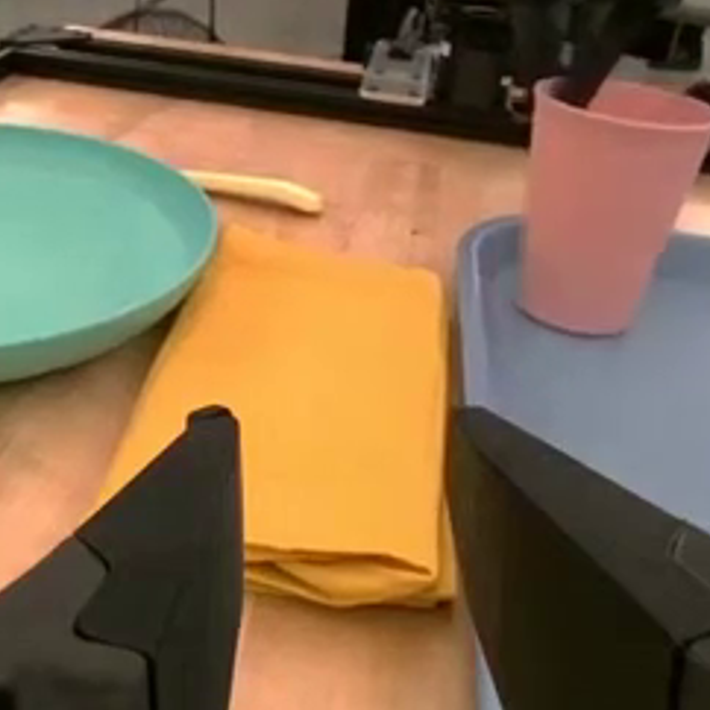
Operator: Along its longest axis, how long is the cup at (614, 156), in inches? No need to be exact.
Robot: approximately 5in
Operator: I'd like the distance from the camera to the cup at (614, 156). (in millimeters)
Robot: approximately 397mm
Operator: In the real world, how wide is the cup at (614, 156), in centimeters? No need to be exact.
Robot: approximately 6cm
